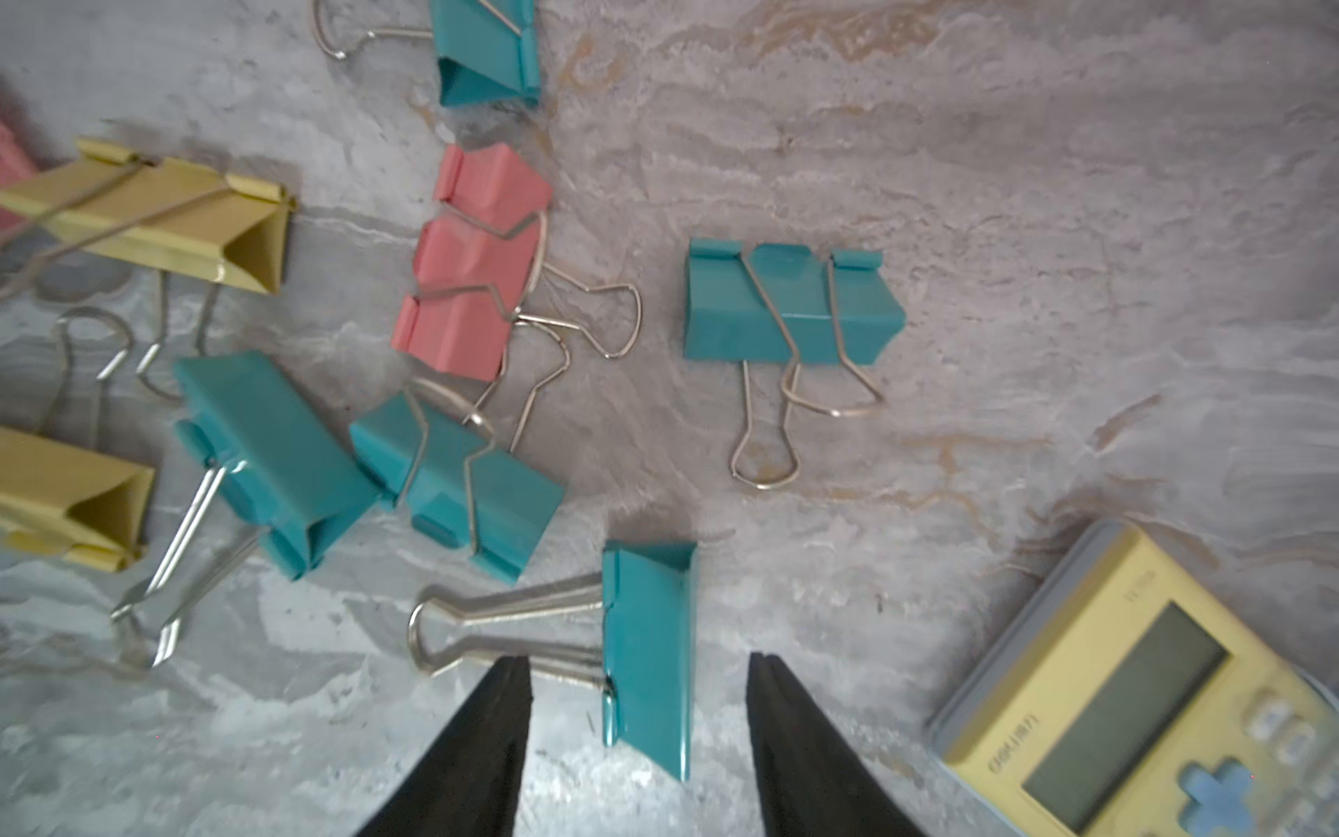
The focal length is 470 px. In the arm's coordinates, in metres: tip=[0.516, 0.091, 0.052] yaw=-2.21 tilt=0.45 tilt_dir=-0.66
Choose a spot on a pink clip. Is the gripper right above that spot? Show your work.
Pink clip: at (453, 333)
Spot straight below the gripper: (645, 626)
Gap right in the image ≈ -0.047 m
Gap up in the image ≈ 0.068 m
Image right, in the arm's axes = (cos(yaw), sin(yaw)) = (cos(-2.21), sin(-2.21)) = (-0.597, -0.803)
Image up, in the arm's axes = (-sin(yaw), cos(yaw)) = (0.803, -0.597)
Move = gap right * image right + gap up * image up = -0.047 * (-0.597, -0.803) + 0.068 * (0.803, -0.597) = (0.083, -0.003) m
Target = tip + move = (0.516, 0.091) + (0.083, -0.003) = (0.599, 0.088) m
Length of the move = sqrt(0.083^2 + (-0.003)^2) = 0.083 m
Lined up (within 0.02 m)? 0.083 >= 0.02, so no
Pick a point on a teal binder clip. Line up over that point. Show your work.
Teal binder clip: at (644, 591)
Spot straight below the gripper: (645, 626)
Gap right in the image ≈ -0.001 m
Gap up in the image ≈ 0.008 m
Image right, in the arm's axes = (cos(yaw), sin(yaw)) = (cos(-2.21), sin(-2.21)) = (-0.597, -0.803)
Image up, in the arm's axes = (-sin(yaw), cos(yaw)) = (0.803, -0.597)
Move = gap right * image right + gap up * image up = -0.001 * (-0.597, -0.803) + 0.008 * (0.803, -0.597) = (0.007, -0.004) m
Target = tip + move = (0.516, 0.091) + (0.007, -0.004) = (0.523, 0.087) m
Length of the move = sqrt(0.007^2 + (-0.004)^2) = 0.008 m
Lined up already (within 0.02 m)? 0.008 < 0.02, so yes
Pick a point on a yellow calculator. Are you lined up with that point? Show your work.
Yellow calculator: at (1127, 722)
Spot straight below the gripper: (645, 626)
Gap right in the image ≈ 0.130 m
Gap up in the image ≈ -0.026 m
Image right, in the arm's axes = (cos(yaw), sin(yaw)) = (cos(-2.21), sin(-2.21)) = (-0.597, -0.803)
Image up, in the arm's axes = (-sin(yaw), cos(yaw)) = (0.803, -0.597)
Move = gap right * image right + gap up * image up = 0.130 * (-0.597, -0.803) + (-0.026) * (0.803, -0.597) = (-0.098, -0.089) m
Target = tip + move = (0.516, 0.091) + (-0.098, -0.089) = (0.418, 0.002) m
Length of the move = sqrt((-0.098)^2 + (-0.089)^2) = 0.132 m
Lined up (within 0.02 m)? 0.132 >= 0.02, so no
